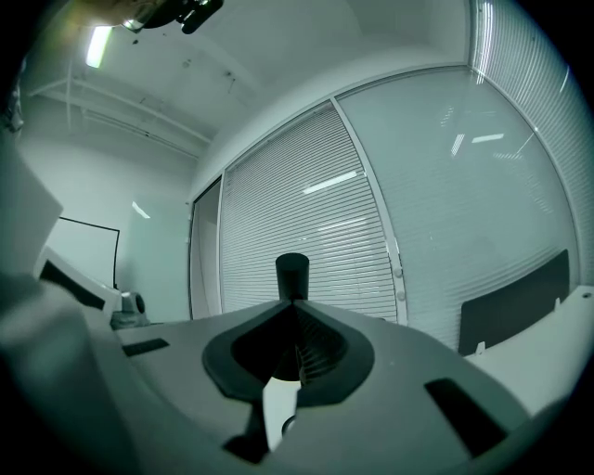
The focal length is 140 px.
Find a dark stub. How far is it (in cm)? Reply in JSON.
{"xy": [290, 274], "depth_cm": 15.6}
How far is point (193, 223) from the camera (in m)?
1.78
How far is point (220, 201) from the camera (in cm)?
126.9
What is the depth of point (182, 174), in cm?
187.5
